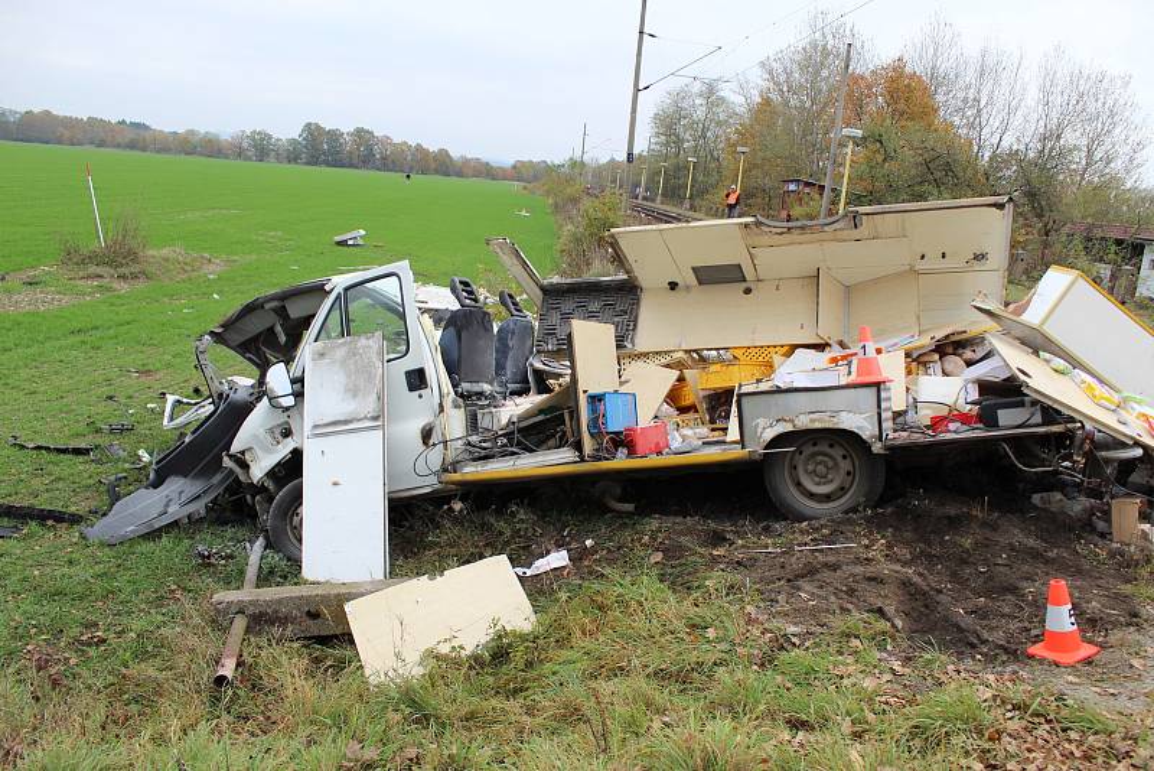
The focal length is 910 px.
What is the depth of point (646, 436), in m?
6.41
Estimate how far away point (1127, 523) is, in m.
5.59
